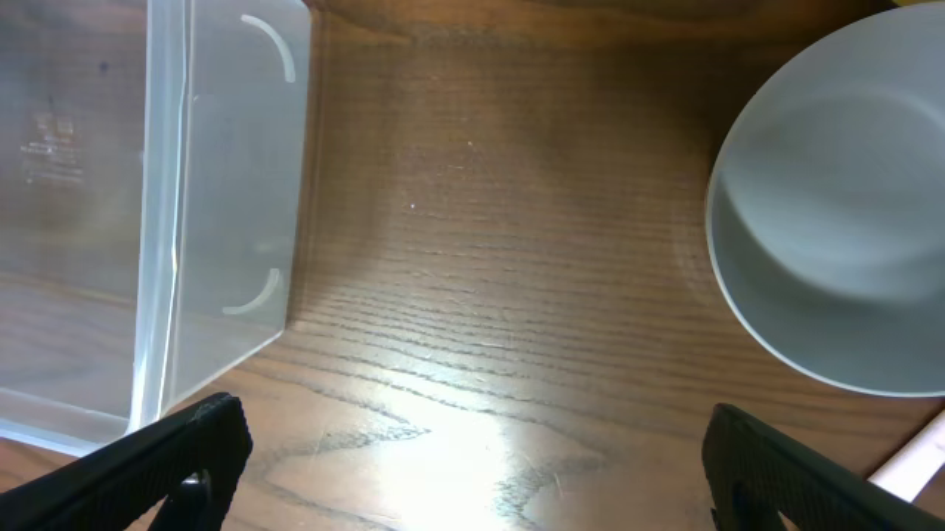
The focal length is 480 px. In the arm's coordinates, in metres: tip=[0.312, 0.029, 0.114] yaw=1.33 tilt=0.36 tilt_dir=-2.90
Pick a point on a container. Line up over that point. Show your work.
Container: at (107, 279)
Where the gripper would land: (516, 309)
Offset right in the image ≈ -0.221 m
Offset up in the image ≈ 0.006 m
Image right, in the arm's axes = (cos(yaw), sin(yaw)) = (cos(1.33), sin(1.33)) = (0.238, 0.971)
Image up, in the arm's axes = (-sin(yaw), cos(yaw)) = (-0.971, 0.238)
Move = offset right * image right + offset up * image up = -0.221 * (0.238, 0.971) + 0.006 * (-0.971, 0.238) = (-0.058, -0.213) m
New position = tip + move = (0.312, 0.029) + (-0.058, -0.213) = (0.254, -0.184) m
Distance to move = sqrt((-0.058)^2 + (-0.213)^2) = 0.221 m
Lined up to begin with (within 0.02 m)? 0.221 >= 0.02, so no
